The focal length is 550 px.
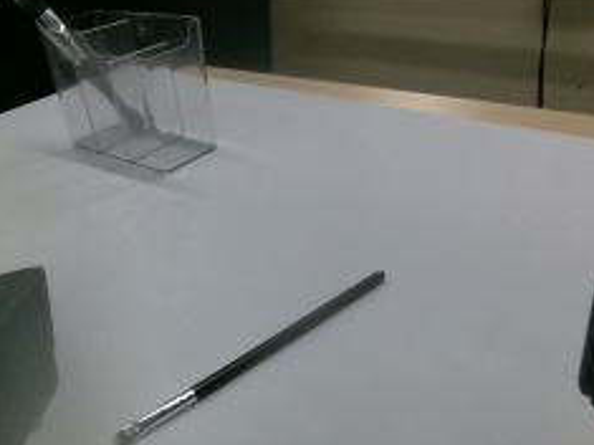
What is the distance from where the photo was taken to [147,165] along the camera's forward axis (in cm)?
41.4

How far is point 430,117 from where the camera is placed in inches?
18.34

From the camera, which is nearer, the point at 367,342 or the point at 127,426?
the point at 127,426

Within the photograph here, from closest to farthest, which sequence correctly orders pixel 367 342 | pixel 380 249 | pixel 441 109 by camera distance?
1. pixel 367 342
2. pixel 380 249
3. pixel 441 109

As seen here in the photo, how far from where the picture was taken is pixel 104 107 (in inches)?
16.20

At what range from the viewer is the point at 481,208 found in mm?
332

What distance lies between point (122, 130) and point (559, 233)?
0.305 m

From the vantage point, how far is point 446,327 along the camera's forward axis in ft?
0.811

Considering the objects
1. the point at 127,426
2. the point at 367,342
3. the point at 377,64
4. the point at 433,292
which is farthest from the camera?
the point at 377,64

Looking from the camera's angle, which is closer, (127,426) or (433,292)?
(127,426)

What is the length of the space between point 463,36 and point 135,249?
54.71 inches

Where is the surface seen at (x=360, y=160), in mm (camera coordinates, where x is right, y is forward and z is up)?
(45, 403, 44)

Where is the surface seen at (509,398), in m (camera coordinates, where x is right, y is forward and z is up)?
(0.081, 0.211, -0.068)

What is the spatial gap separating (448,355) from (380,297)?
4.8 centimetres

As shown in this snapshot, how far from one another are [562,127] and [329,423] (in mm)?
378

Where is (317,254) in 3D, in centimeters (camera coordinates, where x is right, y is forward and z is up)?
(1.1, 30.4, -1.8)

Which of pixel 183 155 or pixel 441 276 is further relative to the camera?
pixel 183 155

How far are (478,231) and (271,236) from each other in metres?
0.117

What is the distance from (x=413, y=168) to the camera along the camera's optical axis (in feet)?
1.265

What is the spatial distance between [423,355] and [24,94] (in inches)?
36.63

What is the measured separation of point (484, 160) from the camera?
39.0 cm

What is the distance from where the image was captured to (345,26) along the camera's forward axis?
1666 mm

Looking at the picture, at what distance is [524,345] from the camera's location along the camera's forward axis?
23.4 cm
